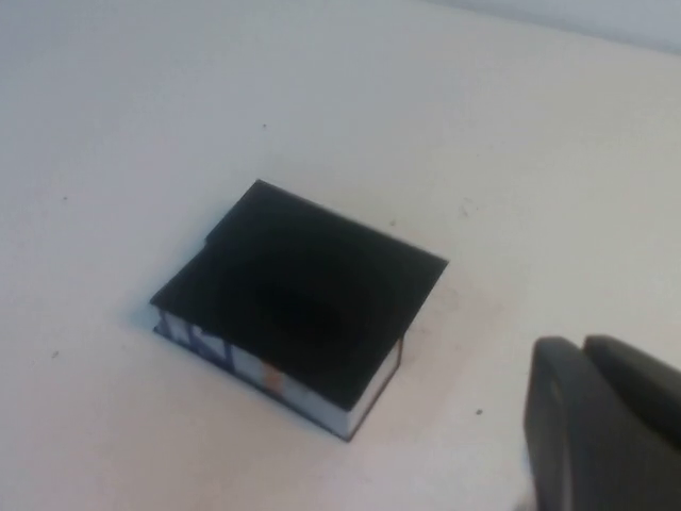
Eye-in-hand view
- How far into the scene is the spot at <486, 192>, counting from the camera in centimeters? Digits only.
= 54.4
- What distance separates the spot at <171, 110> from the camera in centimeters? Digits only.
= 63.0
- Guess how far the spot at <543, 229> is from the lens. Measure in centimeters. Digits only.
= 51.6
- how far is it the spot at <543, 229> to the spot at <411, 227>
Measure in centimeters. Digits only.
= 10.4
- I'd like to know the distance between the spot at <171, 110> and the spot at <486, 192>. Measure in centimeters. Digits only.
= 31.2
